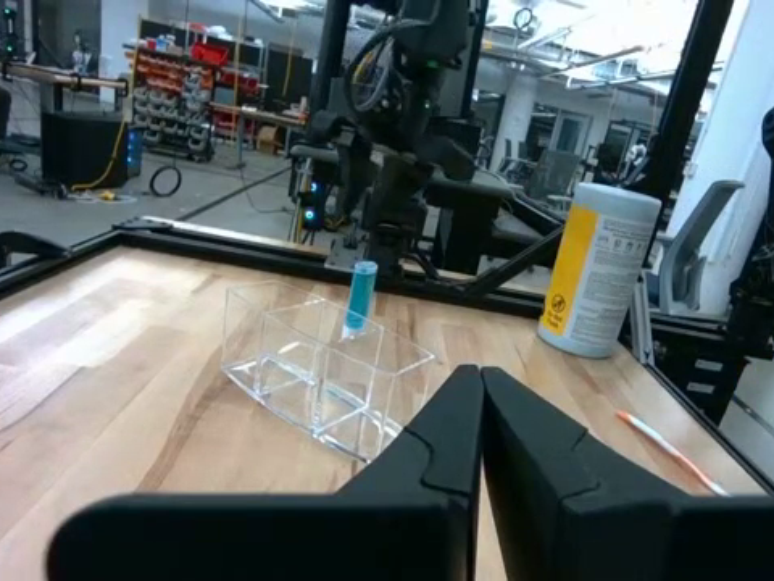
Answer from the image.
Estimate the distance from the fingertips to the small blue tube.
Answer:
About 344 mm.
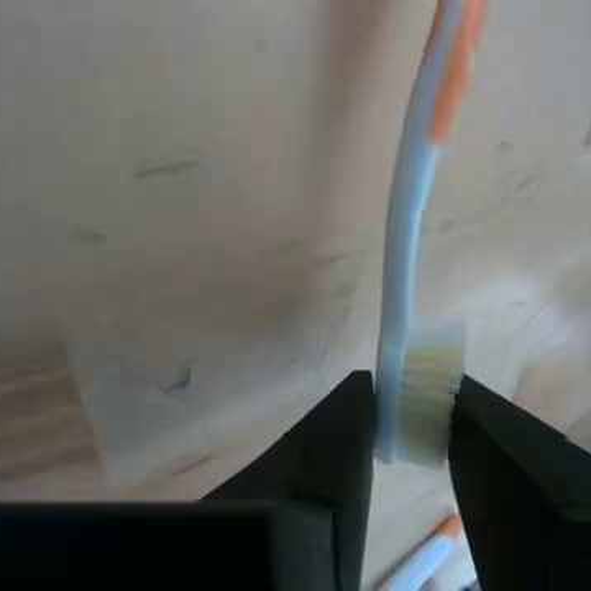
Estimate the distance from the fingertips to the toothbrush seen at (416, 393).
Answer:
About 15 mm.
